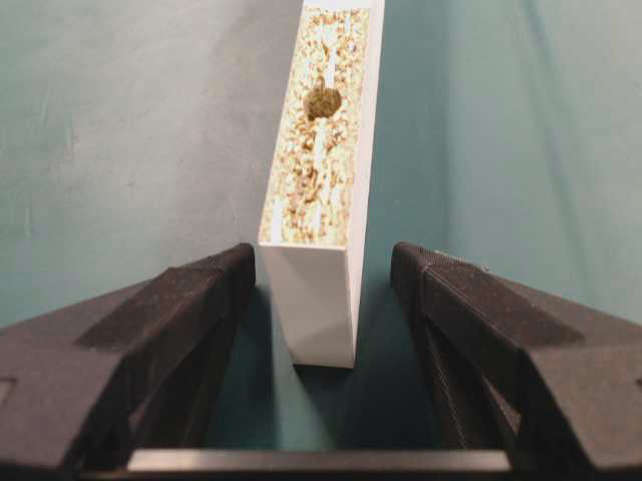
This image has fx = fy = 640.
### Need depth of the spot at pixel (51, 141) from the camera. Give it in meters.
Roughly 0.176 meters.

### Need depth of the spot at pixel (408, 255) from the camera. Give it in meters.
Roughly 0.141 meters.

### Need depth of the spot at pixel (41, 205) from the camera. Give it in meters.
Roughly 0.165 meters.

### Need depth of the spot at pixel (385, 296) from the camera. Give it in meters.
Roughly 0.144 meters.

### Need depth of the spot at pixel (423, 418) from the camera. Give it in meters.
Roughly 0.130 meters.

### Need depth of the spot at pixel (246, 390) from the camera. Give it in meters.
Roughly 0.137 meters.

